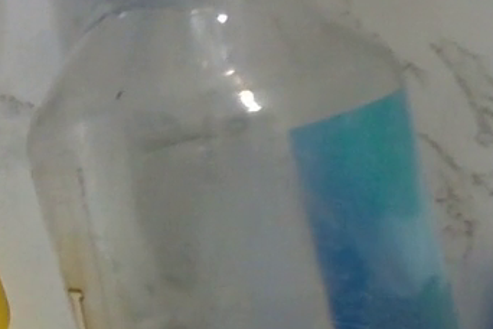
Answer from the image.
If the goal is to move the gripper toward the blue label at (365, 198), is the correct sideways direction left or right?
right
Horizontally in the photo, is the path from the blue-labelled bottle to the blue label to the right or to the left?
right
